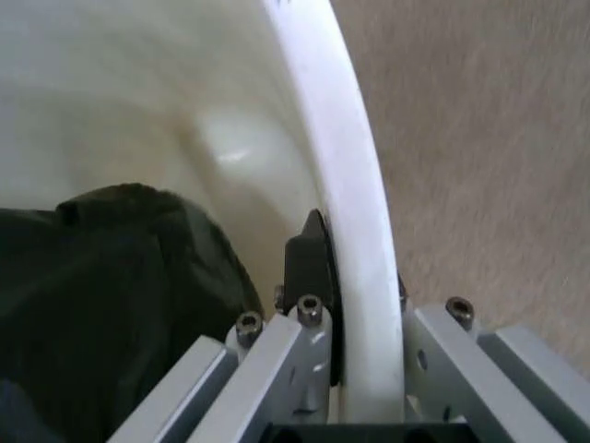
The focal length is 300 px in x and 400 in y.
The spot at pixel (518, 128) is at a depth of 36.8 centimeters.
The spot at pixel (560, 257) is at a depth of 35.8 centimeters.
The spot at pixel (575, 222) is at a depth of 35.4 centimeters.
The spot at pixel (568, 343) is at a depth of 35.6 centimeters.
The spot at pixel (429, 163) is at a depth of 39.3 centimeters.
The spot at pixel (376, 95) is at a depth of 41.0 centimeters.
